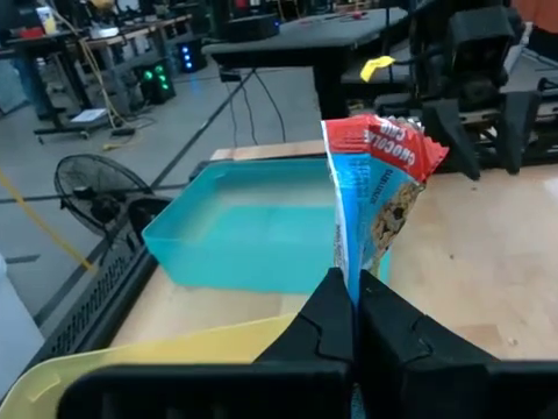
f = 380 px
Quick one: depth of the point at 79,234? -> 232.4cm
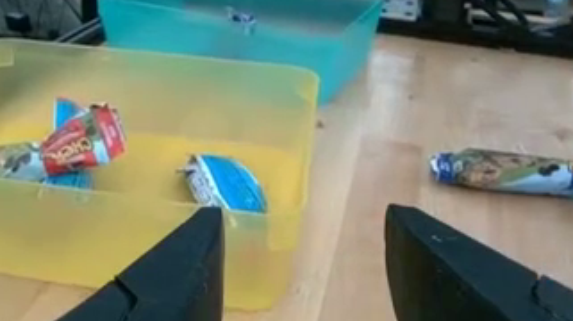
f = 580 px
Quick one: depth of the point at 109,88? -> 45.0cm
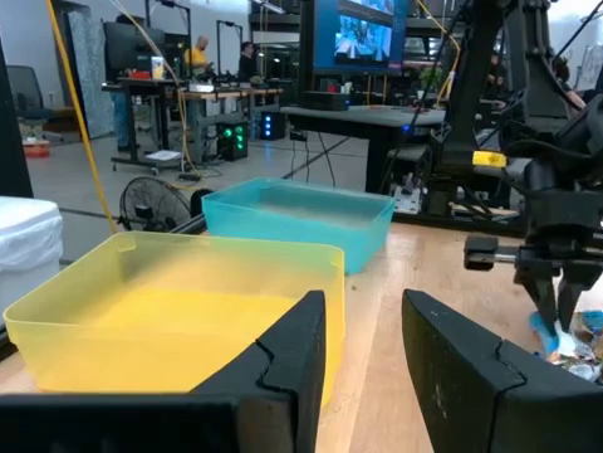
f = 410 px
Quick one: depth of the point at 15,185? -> 216.2cm
